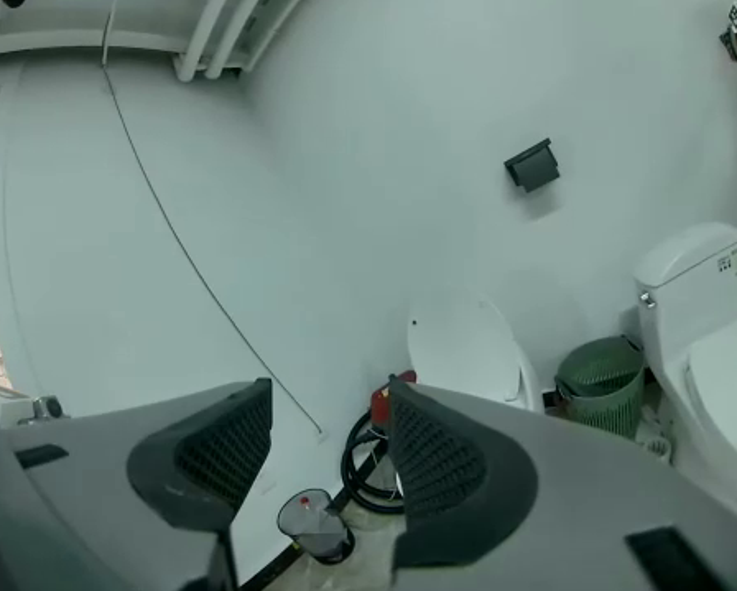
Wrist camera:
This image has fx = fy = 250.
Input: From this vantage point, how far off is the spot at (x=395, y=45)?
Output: About 32.8 inches.
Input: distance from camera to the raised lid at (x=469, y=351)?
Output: The depth is 33.8 inches.
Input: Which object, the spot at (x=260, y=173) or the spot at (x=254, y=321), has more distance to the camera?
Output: It's the spot at (x=260, y=173).
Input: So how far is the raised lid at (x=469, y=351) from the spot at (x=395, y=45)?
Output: ~53.2 inches
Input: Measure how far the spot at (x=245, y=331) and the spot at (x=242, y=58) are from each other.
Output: About 74.5 inches.
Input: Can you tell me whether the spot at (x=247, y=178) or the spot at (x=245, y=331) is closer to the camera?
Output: That would be the spot at (x=245, y=331).
